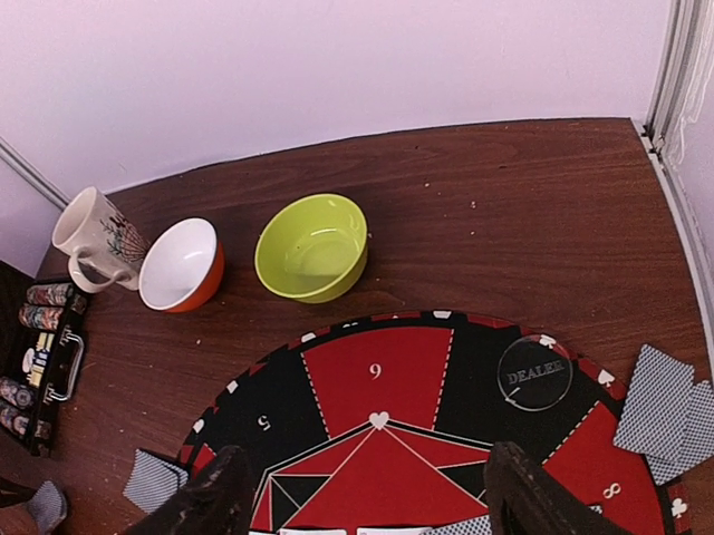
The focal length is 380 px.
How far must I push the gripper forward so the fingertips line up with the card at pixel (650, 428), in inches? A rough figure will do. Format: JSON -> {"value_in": 3}
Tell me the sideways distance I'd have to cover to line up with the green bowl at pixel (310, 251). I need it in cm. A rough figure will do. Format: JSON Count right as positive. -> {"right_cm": -6}
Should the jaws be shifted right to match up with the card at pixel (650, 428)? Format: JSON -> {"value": true}
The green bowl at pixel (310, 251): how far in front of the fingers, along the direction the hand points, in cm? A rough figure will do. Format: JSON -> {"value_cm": 30}
